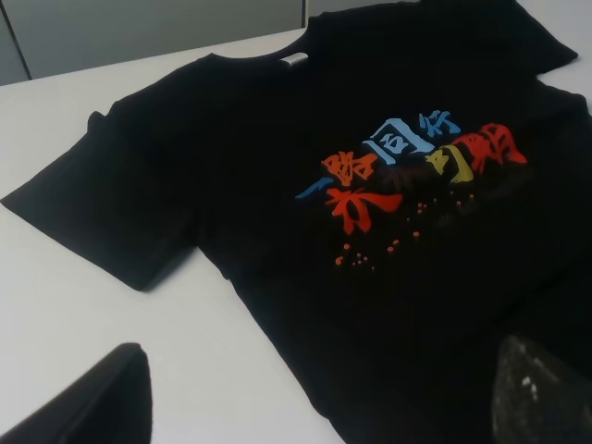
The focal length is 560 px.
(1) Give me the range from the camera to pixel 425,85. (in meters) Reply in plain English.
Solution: The distance from the camera to pixel 425,85 is 0.654 meters.
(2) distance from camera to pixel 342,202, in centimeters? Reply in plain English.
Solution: The depth of pixel 342,202 is 52.6 centimeters.
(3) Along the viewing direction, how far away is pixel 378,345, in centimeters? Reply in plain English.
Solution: Seen from the camera, pixel 378,345 lies at a depth of 43.6 centimeters.
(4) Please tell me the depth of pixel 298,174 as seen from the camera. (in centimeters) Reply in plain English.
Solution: Pixel 298,174 has a depth from the camera of 55.6 centimeters.
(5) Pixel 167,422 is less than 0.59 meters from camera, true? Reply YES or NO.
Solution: YES
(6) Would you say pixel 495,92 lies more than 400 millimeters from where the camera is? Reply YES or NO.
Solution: YES
